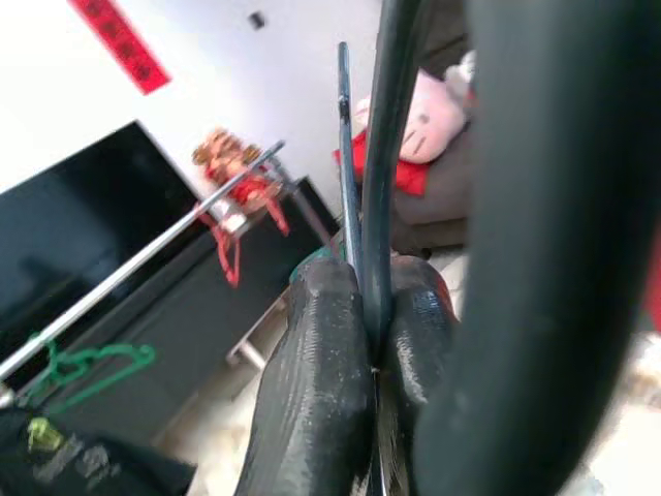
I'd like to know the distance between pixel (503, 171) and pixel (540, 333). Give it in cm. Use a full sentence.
distance from pixel (503, 171) to pixel (540, 333) is roughly 2.6 cm

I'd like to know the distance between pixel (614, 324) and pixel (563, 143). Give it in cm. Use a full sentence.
distance from pixel (614, 324) to pixel (563, 143) is roughly 2.8 cm

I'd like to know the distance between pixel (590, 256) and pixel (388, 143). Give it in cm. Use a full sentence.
distance from pixel (590, 256) to pixel (388, 143) is roughly 3.7 cm

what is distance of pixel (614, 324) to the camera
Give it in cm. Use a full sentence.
The z-distance from the camera to pixel (614, 324) is 6.2 cm.

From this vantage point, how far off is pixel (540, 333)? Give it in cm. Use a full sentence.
The distance between the lens and pixel (540, 333) is 6.4 cm.

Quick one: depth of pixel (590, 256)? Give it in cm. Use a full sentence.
The range from the camera to pixel (590, 256) is 6.1 cm.

